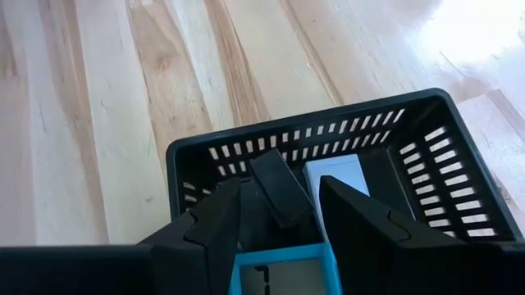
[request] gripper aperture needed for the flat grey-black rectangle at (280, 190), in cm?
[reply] 1.6 centimetres
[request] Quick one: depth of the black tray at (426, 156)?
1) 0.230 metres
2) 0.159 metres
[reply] 2
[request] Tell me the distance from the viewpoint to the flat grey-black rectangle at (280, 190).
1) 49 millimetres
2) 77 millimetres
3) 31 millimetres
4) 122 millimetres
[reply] 4
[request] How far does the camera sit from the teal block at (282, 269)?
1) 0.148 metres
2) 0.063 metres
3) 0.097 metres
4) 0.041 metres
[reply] 1
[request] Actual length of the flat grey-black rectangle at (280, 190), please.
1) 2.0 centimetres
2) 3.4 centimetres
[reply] 2
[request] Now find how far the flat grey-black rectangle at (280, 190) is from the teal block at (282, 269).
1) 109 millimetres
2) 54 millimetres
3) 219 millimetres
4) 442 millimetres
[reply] 2
